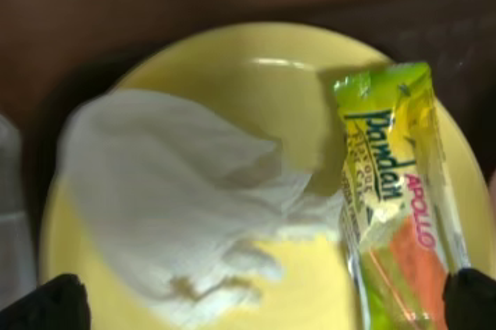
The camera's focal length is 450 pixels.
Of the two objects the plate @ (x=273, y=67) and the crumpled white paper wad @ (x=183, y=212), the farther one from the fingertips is the plate.
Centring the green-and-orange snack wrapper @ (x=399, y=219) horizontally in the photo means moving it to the left.
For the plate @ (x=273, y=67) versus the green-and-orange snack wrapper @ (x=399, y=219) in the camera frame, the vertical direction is up.
